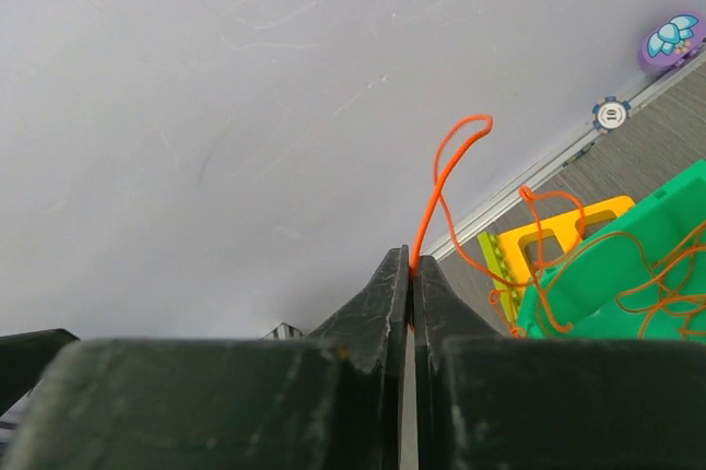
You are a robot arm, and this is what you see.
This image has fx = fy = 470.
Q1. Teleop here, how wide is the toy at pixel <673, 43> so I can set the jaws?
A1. 4.2 centimeters

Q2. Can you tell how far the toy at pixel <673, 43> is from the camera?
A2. 45.9 centimeters

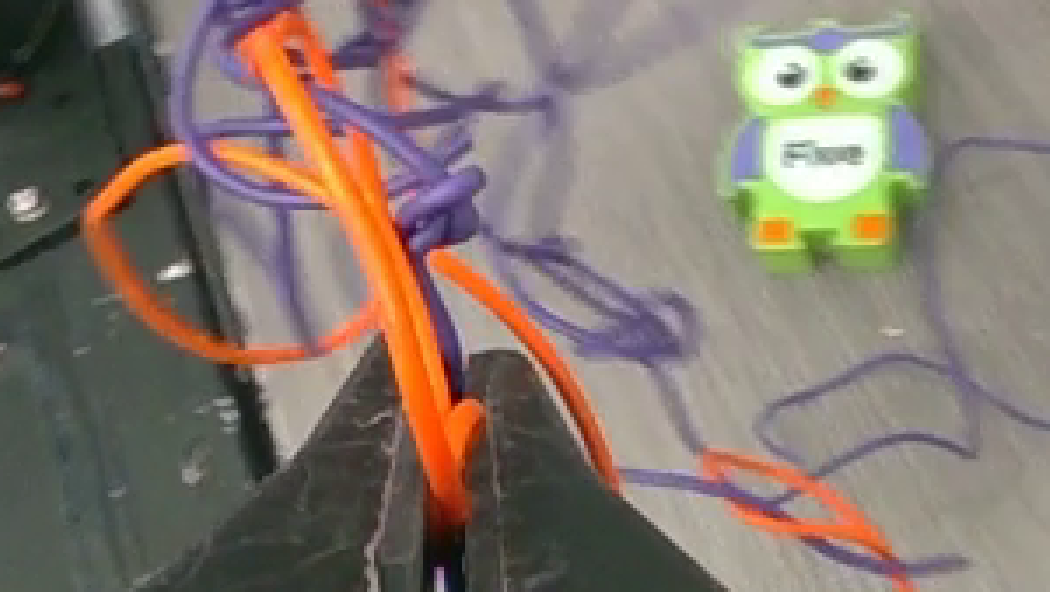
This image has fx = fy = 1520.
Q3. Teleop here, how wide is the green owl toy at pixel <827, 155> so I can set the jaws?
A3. 5.3 centimeters

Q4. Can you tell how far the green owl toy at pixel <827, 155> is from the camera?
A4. 40.4 centimeters

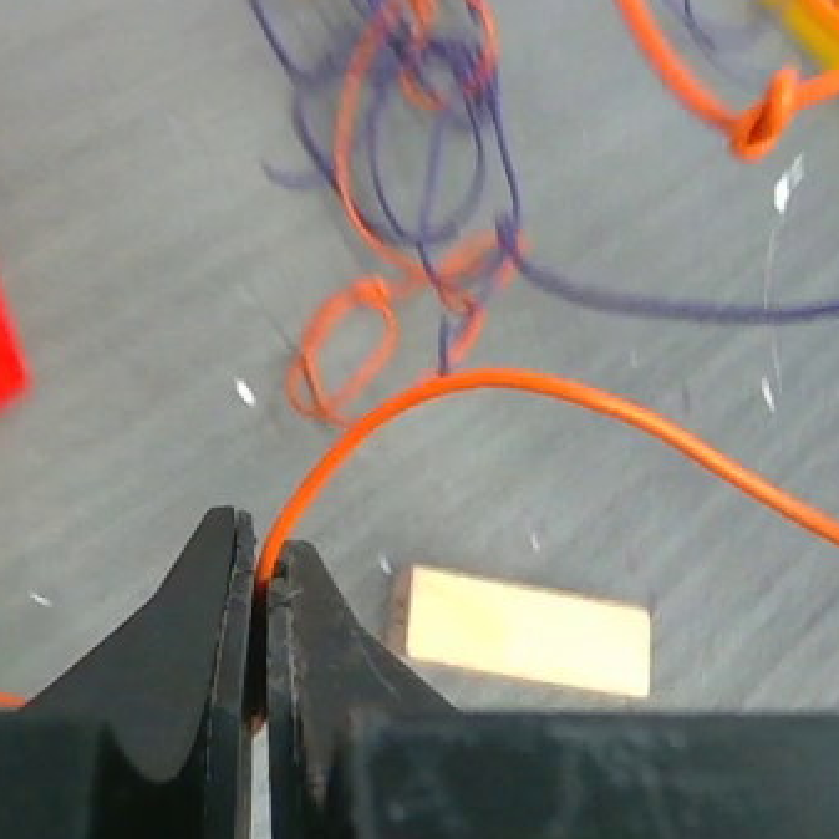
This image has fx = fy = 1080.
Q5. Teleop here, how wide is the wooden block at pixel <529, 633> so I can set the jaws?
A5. 2.5 centimeters

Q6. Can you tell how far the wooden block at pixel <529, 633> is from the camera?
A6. 29.5 centimeters

